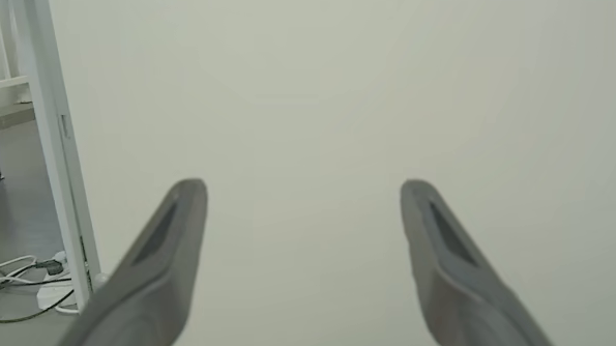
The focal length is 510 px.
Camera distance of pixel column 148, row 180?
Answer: I'd estimate 72.7 cm.
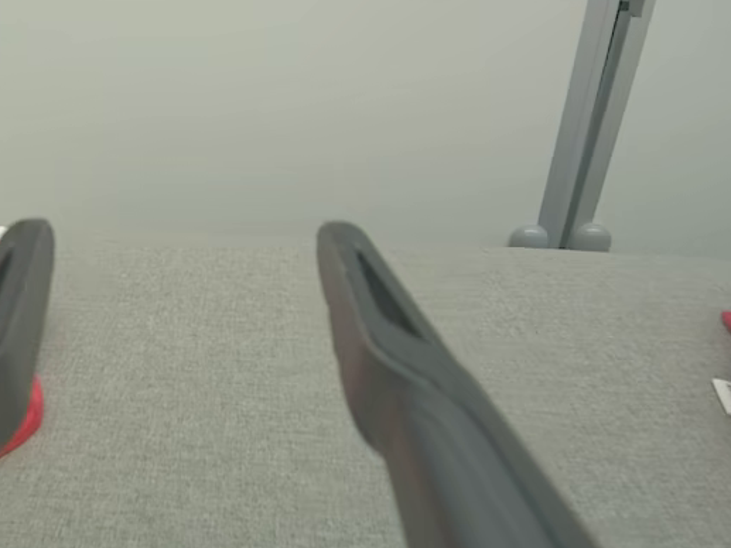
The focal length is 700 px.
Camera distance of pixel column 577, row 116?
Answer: I'd estimate 75.3 cm.
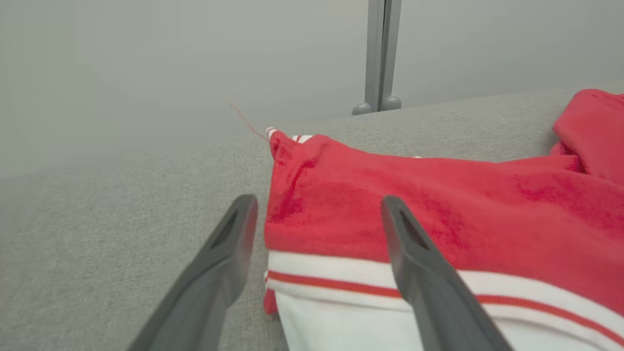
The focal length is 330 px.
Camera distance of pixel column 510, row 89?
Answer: I'd estimate 69.4 cm.
